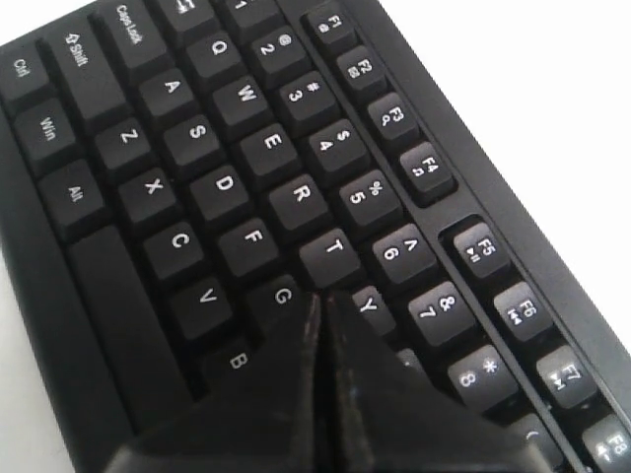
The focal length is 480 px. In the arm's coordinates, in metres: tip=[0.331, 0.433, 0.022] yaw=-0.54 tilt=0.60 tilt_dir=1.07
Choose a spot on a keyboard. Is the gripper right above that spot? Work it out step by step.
Keyboard: pixel (218, 160)
Going straight down, the gripper lands at: (320, 352)
Gap right in the image: about -0.033 m
Gap up in the image: about 0.056 m
Image right, in the arm's axes = (cos(yaw), sin(yaw)) = (cos(-0.54), sin(-0.54)) = (0.858, -0.514)
Image up, in the arm's axes = (-sin(yaw), cos(yaw)) = (0.514, 0.858)
Move = gap right * image right + gap up * image up = -0.033 * (0.858, -0.514) + 0.056 * (0.514, 0.858) = (0.000, 0.065) m
Target = tip + move = (0.331, 0.433) + (0.000, 0.065) = (0.331, 0.498) m
Length of the move = sqrt(0.000^2 + 0.065^2) = 0.065 m
Lined up (within 0.02 m)? 0.065 >= 0.02, so no
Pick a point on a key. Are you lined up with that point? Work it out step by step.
Key: pixel (73, 199)
Going straight down, the gripper lands at: (320, 352)
Gap right in the image: about -0.075 m
Gap up in the image: about 0.044 m
Image right, in the arm's axes = (cos(yaw), sin(yaw)) = (cos(-0.54), sin(-0.54)) = (0.858, -0.514)
Image up, in the arm's axes = (-sin(yaw), cos(yaw)) = (0.514, 0.858)
Move = gap right * image right + gap up * image up = -0.075 * (0.858, -0.514) + 0.044 * (0.514, 0.858) = (-0.042, 0.076) m
Target = tip + move = (0.331, 0.433) + (-0.042, 0.076) = (0.289, 0.509) m
Length of the move = sqrt((-0.042)^2 + 0.076^2) = 0.087 m
Lined up (within 0.02 m)? 0.087 >= 0.02, so no
